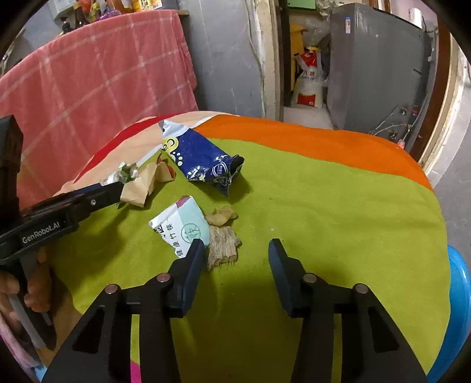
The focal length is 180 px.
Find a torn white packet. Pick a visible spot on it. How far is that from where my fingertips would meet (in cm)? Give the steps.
Where the fingertips would meet: pixel (235, 246), depth ~ 12.9 cm
Torn white packet: pixel (182, 223), depth ~ 12.4 cm
Forward = object depth - fingertip depth = 12.4 - 12.9 = -0.5 cm
Right of the fingertips ~ -3.7 cm
Down from the fingertips ~ -1.7 cm
Distance = sqrt(forward**2 + right**2 + down**2) = sqrt((-0.5)**2 + (-3.7)**2 + (-1.7)**2) = 4.1 cm
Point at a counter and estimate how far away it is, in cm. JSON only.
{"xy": [323, 206], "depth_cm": 12.6}
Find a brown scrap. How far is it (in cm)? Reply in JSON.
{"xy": [222, 246], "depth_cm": 11.9}
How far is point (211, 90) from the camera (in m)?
0.547
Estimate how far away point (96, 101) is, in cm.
21.7
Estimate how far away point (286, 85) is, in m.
1.137
